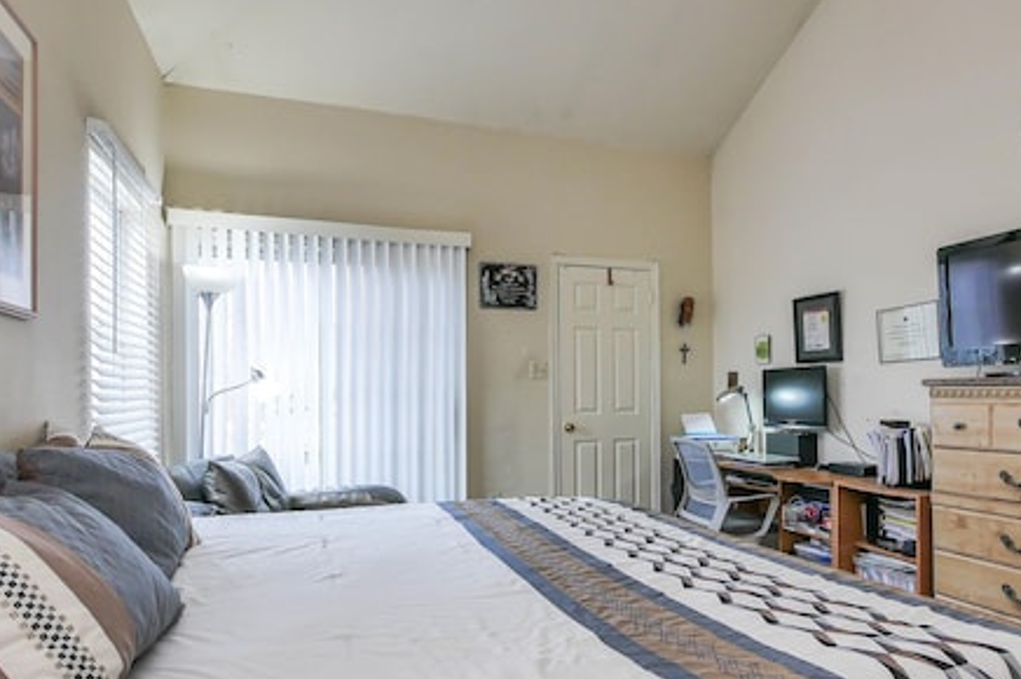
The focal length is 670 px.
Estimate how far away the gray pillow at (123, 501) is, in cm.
149.1
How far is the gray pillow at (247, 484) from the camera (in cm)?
288.9
